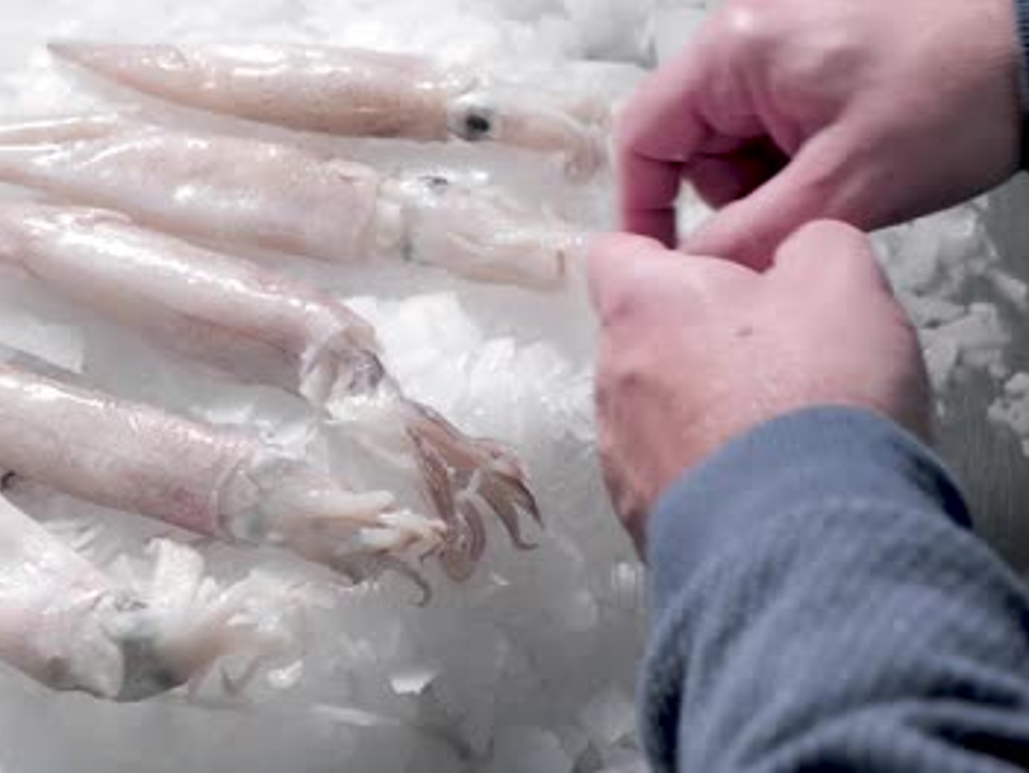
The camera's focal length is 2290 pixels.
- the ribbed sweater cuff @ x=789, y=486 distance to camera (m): 0.566
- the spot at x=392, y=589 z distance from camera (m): 0.718
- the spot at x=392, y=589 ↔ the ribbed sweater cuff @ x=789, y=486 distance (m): 0.182
